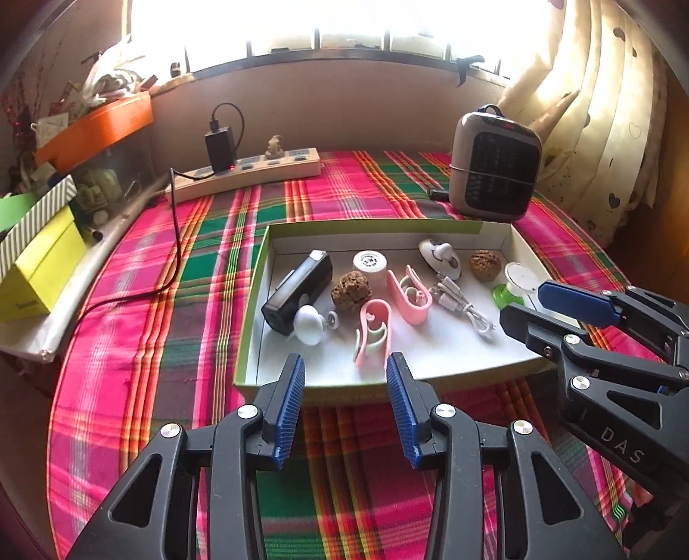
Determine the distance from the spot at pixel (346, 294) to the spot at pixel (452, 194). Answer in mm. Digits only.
210
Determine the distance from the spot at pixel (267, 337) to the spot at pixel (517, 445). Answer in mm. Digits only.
164
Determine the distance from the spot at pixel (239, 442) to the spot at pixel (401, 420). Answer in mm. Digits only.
54
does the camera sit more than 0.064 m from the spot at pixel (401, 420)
Yes.
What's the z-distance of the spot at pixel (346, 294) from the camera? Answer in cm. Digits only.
17.9
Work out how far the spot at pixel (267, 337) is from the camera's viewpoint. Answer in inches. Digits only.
7.1
